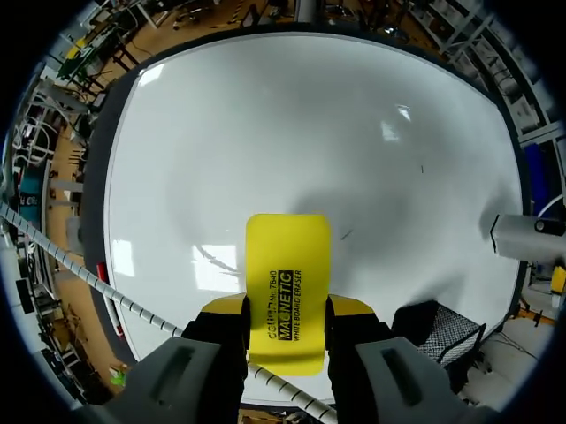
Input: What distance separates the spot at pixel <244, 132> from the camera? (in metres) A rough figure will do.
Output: 0.18
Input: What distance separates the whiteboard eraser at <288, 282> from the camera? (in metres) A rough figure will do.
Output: 0.09
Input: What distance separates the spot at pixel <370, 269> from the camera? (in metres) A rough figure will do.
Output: 0.18
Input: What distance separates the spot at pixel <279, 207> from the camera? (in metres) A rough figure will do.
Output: 0.18
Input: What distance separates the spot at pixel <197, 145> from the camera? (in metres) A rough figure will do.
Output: 0.19
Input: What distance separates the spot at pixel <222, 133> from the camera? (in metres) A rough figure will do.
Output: 0.19
